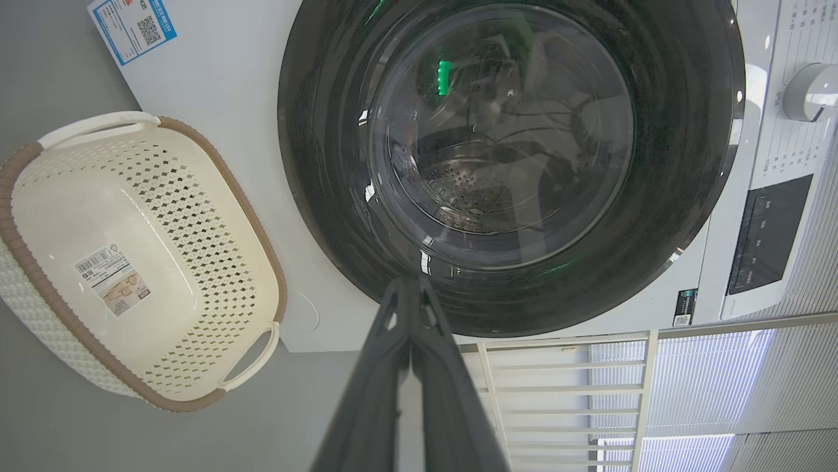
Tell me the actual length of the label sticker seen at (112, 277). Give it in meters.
about 0.076 m

